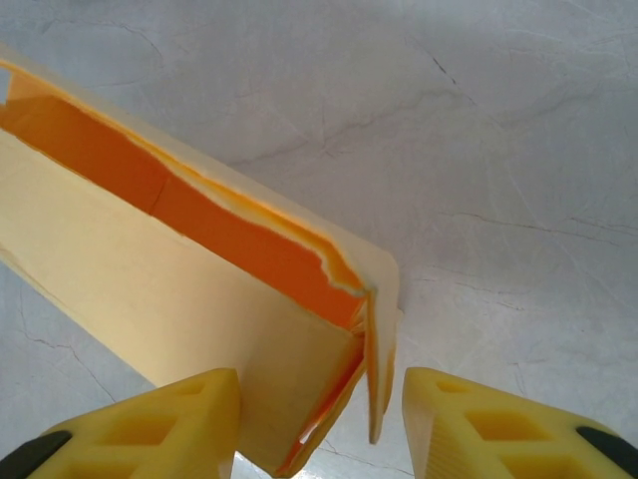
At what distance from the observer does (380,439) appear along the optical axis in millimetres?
181

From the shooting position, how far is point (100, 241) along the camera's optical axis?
107 millimetres

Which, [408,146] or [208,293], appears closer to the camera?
[208,293]

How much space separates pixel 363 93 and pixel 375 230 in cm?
7.1

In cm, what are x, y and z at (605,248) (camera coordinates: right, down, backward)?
(12.3, 0.3, -16.4)

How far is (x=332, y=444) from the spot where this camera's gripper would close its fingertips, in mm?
112

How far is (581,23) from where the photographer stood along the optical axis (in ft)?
0.58

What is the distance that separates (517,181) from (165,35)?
0.706 ft

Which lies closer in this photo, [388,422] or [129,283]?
[129,283]

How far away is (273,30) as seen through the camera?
21.7 centimetres

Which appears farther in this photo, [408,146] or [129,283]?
[408,146]

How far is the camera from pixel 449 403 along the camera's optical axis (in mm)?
71

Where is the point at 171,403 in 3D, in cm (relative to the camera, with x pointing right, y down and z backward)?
(-2.7, 3.1, -7.3)

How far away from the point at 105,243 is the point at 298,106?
0.439 ft

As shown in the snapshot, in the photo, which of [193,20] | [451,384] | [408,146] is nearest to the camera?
[451,384]

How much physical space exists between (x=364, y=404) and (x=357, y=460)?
26 mm

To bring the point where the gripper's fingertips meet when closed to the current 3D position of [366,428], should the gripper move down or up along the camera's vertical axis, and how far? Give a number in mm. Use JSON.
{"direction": "down", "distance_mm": 53}

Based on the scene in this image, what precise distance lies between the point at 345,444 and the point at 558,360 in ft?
0.34

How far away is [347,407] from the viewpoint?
186 mm

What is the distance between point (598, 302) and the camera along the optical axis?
0.535ft

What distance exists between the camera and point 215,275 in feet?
0.31

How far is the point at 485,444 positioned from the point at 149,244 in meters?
0.09

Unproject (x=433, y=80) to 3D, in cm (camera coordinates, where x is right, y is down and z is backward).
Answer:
(5.8, -7.9, -19.1)

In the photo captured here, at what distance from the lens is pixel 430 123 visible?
18.9cm

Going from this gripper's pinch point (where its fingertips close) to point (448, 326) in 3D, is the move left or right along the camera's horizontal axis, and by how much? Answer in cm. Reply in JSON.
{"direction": "right", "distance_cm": 5.9}

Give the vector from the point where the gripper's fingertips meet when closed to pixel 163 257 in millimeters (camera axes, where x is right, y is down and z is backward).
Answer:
(-40, -31, -8)

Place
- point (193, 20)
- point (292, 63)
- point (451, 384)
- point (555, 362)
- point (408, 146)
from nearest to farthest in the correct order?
point (451, 384) → point (555, 362) → point (408, 146) → point (292, 63) → point (193, 20)
